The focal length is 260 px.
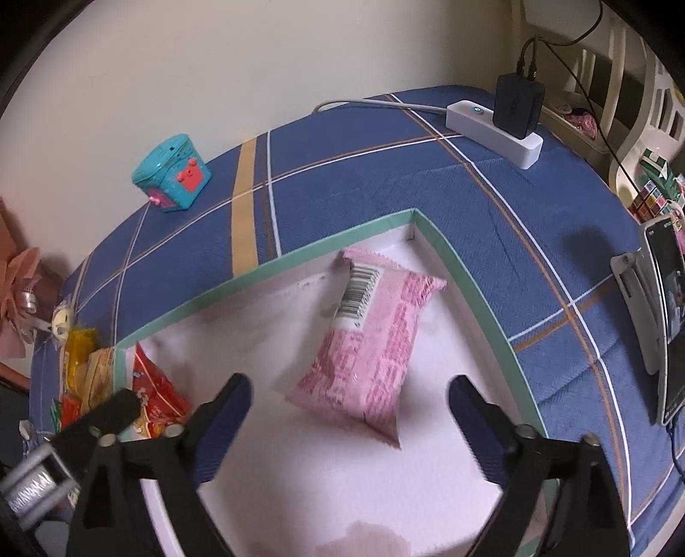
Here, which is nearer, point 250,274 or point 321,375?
point 321,375

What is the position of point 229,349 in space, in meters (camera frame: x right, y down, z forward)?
(-0.089, 0.036, 0.184)

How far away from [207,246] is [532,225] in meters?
0.308

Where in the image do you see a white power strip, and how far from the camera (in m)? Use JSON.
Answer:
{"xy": [492, 129], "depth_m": 0.205}

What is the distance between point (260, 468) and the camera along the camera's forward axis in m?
0.141

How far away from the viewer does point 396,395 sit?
123 mm

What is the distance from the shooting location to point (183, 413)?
0.130m

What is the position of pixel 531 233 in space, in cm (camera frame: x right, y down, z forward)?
(15.4, -5.7, 17.6)

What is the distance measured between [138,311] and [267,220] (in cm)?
18.1

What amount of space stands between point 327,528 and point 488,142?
374mm

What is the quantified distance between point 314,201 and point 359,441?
0.200 m

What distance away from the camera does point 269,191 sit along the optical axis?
250 mm

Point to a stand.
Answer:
[659,317]

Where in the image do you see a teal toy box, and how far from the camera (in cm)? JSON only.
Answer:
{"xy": [171, 174], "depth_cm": 24.2}

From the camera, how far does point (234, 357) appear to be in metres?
0.180

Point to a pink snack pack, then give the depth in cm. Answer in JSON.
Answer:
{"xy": [368, 343], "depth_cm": 12.5}

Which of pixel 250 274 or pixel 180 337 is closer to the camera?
pixel 250 274

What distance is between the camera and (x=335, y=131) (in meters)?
0.287

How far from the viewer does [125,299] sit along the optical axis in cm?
24.3

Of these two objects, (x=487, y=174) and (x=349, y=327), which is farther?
(x=487, y=174)

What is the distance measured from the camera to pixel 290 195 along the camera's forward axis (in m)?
0.239
